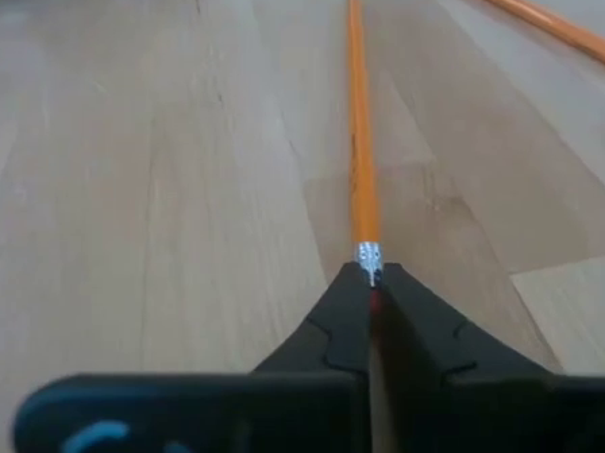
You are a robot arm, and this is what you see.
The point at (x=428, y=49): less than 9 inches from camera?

Yep

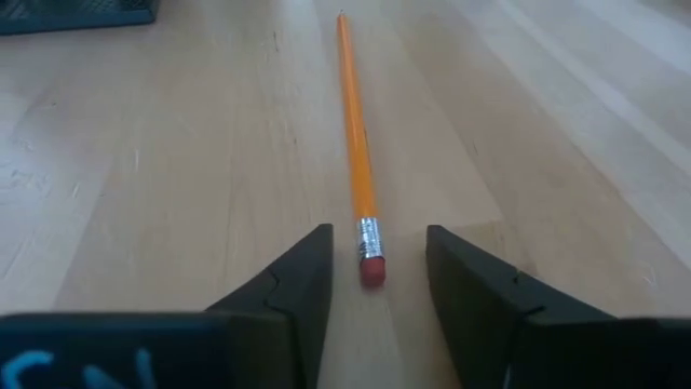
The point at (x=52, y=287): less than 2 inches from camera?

Nope

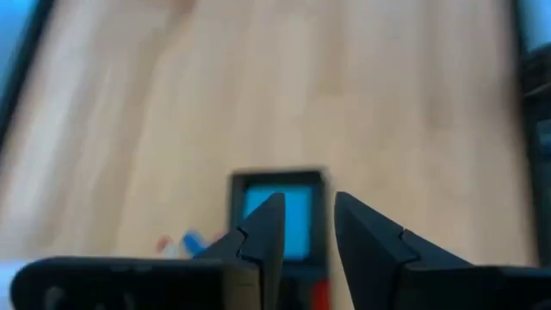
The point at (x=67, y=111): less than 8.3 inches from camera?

Nope

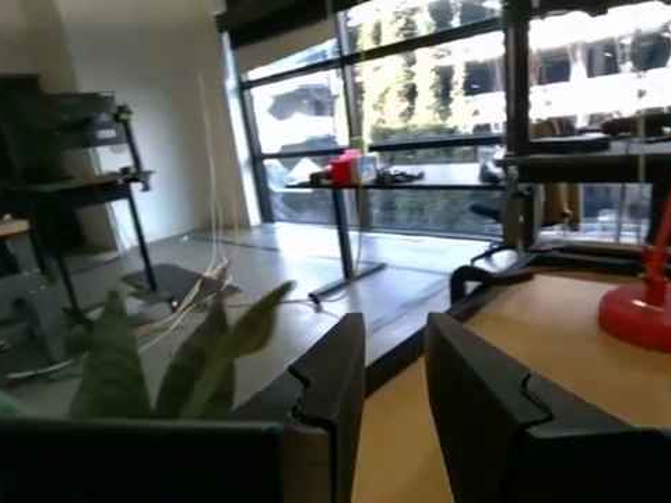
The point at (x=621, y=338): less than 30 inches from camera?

Yep

